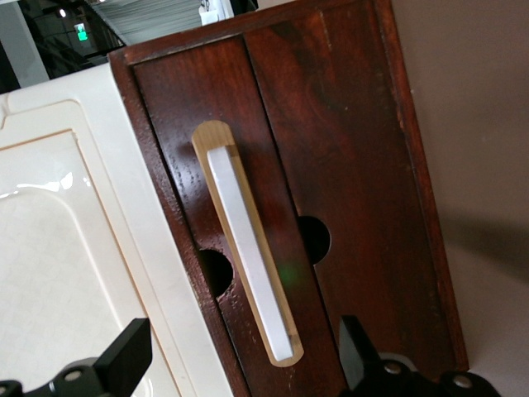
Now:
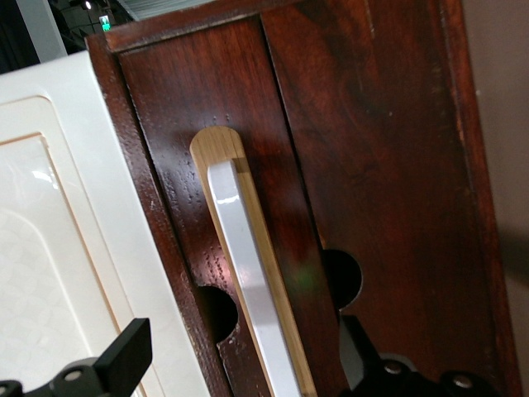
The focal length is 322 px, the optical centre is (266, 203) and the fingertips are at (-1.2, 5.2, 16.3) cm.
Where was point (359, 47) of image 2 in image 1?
[320, 58]
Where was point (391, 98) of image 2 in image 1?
[346, 96]
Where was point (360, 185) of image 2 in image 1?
[326, 164]
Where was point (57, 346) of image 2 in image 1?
[84, 303]
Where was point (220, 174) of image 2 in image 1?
[217, 155]
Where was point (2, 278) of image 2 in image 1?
[39, 249]
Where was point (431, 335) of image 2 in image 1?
[387, 283]
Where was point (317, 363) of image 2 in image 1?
[298, 310]
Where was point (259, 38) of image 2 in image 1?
[243, 52]
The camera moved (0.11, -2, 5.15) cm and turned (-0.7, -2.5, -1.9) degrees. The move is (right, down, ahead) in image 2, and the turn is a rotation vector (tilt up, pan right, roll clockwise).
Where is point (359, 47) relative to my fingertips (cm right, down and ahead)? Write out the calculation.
In image 1: (320, 58)
Lens distortion: small
With the camera's turn undone = (320, 58) rotated by (0.7, 2.5, 1.9) degrees = (340, 54)
Parallax in x = 340 - 359 = -19 px
Pixels from centre = 340 - 266 = 74 px
Depth = (focal length × move right - pixels from centre × move ahead) / parallax = (322 × 0.11 - 74 × 5.15) / (-19) = (35.42 - 381.1) / (-19) = -345.68 / (-19) = 18.2 cm
Right of the camera = (x - centre x) × depth / focal length = (359 - 266) × 18.2 / 322 = 5.3 cm
Down from the camera = (y - centre y) × depth / focal length = (47 - 203) × 18.2 / 322 = -8.8 cm
Offset = (right, down, depth) - fingertips = (5.3, -8.8, 18.2) - (-1.2, 5.2, 16.3) = (6.5, -14.0, 1.9) cm
Between the fingers? no
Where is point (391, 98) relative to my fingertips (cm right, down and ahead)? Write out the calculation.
In image 1: (346, 96)
Lens distortion: small
With the camera's turn undone = (346, 96) rotated by (0.7, 2.5, 1.9) degrees = (365, 93)
Parallax in x = 365 - 391 = -26 px
Pixels from centre = 365 - 266 = 99 px
Depth = (focal length × move right - pixels from centre × move ahead) / parallax = (322 × 0.11 - 99 × 5.15) / (-26) = (35.42 - 509.85) / (-26) = -474.43 / (-26) = 18.2 cm
Right of the camera = (x - centre x) × depth / focal length = (391 - 266) × 18.2 / 322 = 7.1 cm
Down from the camera = (y - centre y) × depth / focal length = (98 - 203) × 18.2 / 322 = -5.9 cm
Offset = (right, down, depth) - fingertips = (7.1, -5.9, 18.2) - (-1.2, 5.2, 16.3) = (8.3, -11.1, 1.9) cm
Between the fingers? no
